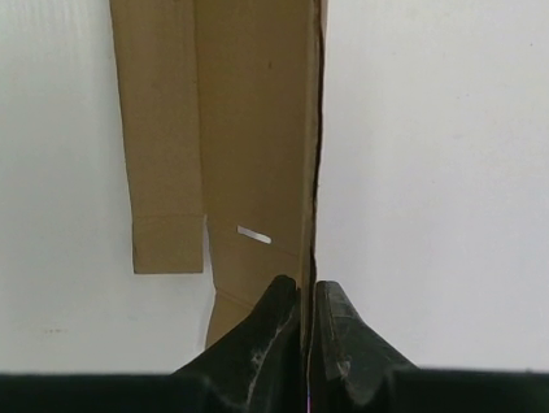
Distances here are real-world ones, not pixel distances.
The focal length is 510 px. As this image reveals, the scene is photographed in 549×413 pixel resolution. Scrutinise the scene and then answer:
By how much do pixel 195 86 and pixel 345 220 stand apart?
5.82 inches

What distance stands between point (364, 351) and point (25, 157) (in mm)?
282

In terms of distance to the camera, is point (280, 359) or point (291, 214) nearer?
point (280, 359)

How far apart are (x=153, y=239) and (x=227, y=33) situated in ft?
0.461

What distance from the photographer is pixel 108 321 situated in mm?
359

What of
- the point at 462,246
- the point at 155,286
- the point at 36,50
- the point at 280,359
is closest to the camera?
the point at 280,359

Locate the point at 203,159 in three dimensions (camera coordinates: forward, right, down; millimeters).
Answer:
(337, -46, -30)

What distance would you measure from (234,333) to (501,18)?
0.362 m

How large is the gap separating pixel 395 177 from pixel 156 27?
19.8cm

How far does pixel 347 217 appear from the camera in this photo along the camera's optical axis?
38.6 centimetres

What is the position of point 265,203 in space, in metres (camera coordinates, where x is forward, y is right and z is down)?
(0.328, -0.005, -0.002)

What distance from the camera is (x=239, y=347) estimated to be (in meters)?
0.089

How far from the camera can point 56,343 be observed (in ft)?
1.161

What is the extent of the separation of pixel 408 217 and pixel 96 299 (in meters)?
0.239

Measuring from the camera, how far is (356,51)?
0.346 m

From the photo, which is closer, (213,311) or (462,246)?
(213,311)

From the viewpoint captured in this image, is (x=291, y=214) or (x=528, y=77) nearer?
(x=291, y=214)

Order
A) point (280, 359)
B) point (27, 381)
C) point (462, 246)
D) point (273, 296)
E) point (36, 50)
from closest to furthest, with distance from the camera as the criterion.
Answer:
point (27, 381) → point (280, 359) → point (273, 296) → point (36, 50) → point (462, 246)

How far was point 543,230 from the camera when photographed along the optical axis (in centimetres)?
44.8

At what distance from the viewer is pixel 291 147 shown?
0.313 meters

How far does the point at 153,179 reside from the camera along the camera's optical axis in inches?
13.13

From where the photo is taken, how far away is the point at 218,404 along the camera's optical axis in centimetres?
4.0

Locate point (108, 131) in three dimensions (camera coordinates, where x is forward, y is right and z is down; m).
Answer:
(0.319, -0.100, -0.045)
